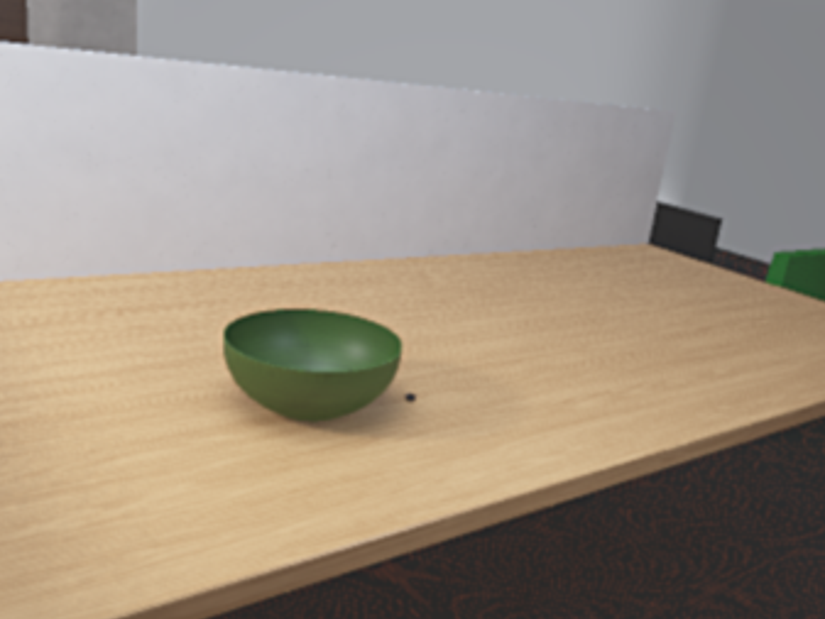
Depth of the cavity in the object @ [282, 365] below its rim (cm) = 8.1 cm
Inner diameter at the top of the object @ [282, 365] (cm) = 20.6 cm
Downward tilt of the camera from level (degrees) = 18 deg
